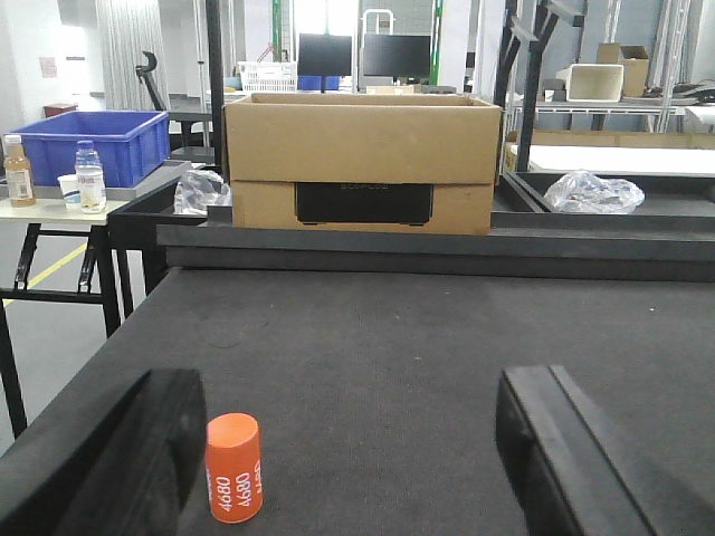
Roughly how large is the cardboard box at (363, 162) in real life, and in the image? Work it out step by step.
Actual size: about 45.0 cm
Edges: (229, 158), (495, 166)
Size in pixels = sqrt((495 - 229)^2 + (166 - 158)^2) = 266 px
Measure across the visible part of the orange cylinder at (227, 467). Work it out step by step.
Actual size: about 4.3 cm
Edges: (207, 469), (259, 466)
Size in pixels = sqrt((259 - 207)^2 + (469 - 466)^2) = 52 px
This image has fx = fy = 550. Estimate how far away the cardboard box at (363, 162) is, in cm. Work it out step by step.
Depth = focal length * actual size / size in pixels = 550 * 45.0 / 266 = 93.0 cm
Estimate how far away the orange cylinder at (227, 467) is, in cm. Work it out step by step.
Depth = focal length * actual size / size in pixels = 550 * 4.3 / 52 = 45.5 cm
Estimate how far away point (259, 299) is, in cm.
89.0
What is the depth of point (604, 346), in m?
0.767
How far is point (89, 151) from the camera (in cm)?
142.8
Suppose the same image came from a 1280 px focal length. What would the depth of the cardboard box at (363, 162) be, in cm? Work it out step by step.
Depth = focal length * actual size / size in pixels = 1280 * 45.0 / 266 = 216.5 cm
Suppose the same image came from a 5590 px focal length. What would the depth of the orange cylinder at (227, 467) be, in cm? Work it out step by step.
Depth = focal length * actual size / size in pixels = 5590 * 4.3 / 52 = 462.2 cm
